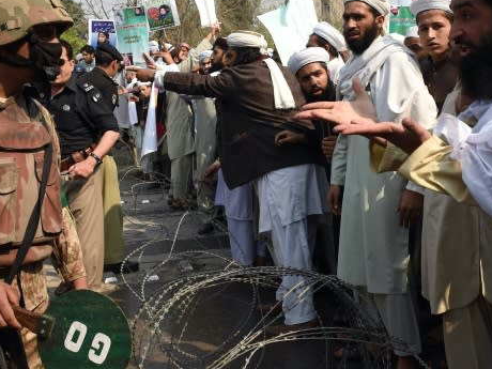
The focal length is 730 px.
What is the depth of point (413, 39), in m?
5.410
